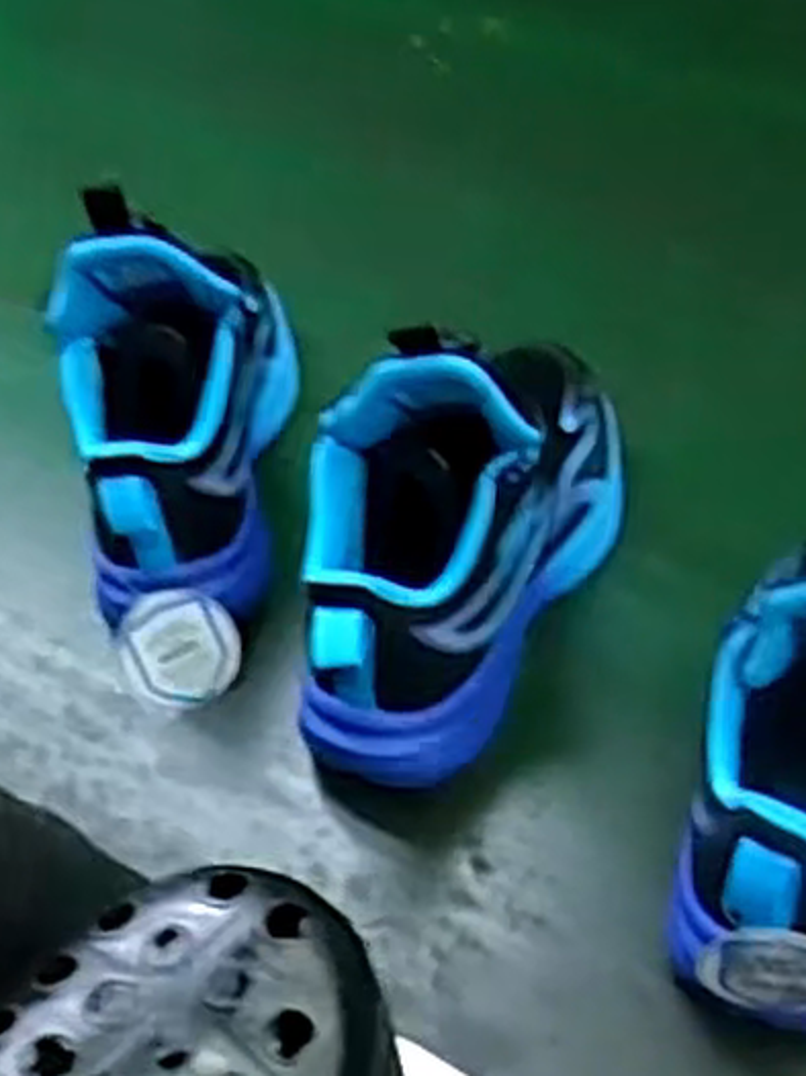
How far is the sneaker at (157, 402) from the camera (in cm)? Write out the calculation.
Edge pixels: (118, 186), (194, 589)
Physical size across the line of sight ≈ 18.0 cm
Size in pixels = √((194 − 118)² + (589 − 186)²) = 410 px
Focal length ≈ 1510 px
Depth = focal length × physical size ÷ size in pixels = 1510 × 18.0 ÷ 410 = 66.3 cm
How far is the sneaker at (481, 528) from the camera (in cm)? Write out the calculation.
Edge pixels: (425, 326), (425, 788)
Physical size across the line of sight ≈ 18.3 cm
Size in pixels = 788 − 326 = 462 px
Depth = focal length × physical size ÷ size in pixels = 1510 × 18.3 ÷ 462 = 59.8 cm
